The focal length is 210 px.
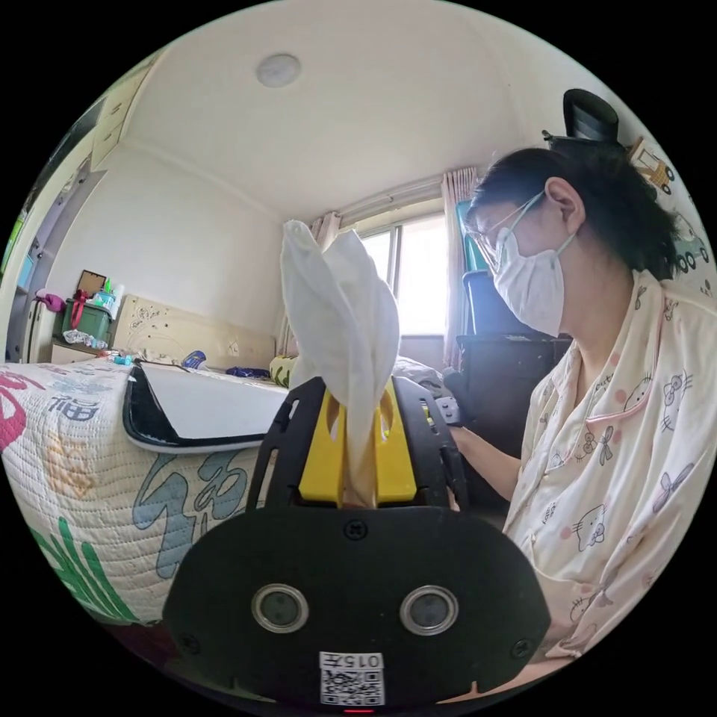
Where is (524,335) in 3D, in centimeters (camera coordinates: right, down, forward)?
(122.1, -22.3, 128.2)

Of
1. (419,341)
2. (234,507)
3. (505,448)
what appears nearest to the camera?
(234,507)

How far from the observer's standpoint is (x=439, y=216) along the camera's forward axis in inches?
117.14

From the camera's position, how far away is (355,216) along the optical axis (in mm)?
3743

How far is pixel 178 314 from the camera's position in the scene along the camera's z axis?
2.61 metres

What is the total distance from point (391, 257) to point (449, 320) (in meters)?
1.87

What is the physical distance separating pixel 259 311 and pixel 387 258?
8.977 ft

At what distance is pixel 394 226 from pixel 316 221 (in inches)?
72.65

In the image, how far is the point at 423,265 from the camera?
3.07 meters

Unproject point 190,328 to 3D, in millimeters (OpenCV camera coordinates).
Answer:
(-2901, -615, 2797)

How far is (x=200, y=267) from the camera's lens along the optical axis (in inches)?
110.67

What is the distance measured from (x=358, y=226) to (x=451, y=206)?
6.520 feet

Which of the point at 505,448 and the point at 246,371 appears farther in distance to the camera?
the point at 246,371

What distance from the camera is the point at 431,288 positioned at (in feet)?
9.60

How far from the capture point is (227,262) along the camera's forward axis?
126.55 inches

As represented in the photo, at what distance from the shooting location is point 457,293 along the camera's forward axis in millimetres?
2296

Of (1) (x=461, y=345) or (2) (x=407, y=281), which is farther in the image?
(2) (x=407, y=281)

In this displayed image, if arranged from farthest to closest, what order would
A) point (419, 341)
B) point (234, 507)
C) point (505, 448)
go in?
point (419, 341) > point (505, 448) > point (234, 507)

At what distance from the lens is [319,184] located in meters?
3.08

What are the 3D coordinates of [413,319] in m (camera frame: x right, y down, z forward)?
(0.773, -0.697, 3.055)

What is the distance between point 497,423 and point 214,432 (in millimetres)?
1657

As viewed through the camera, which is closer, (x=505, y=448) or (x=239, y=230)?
(x=505, y=448)

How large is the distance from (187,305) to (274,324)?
1.86m
